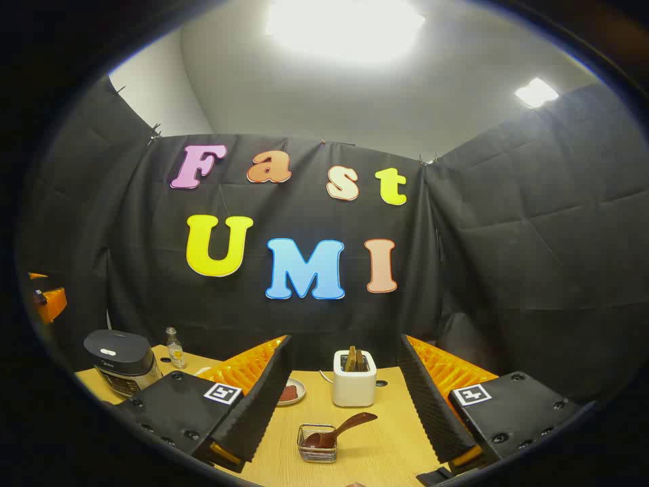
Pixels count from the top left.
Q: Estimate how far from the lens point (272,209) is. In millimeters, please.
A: The depth is 1064 mm.
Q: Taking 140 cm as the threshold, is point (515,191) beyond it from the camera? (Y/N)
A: N
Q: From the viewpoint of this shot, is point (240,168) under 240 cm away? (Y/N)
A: Y
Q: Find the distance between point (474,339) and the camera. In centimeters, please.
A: Maybe 68.5 cm.
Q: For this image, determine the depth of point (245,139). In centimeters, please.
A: It's 111.4 cm away.
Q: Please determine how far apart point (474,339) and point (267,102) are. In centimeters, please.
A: It comes to 295.1 cm.
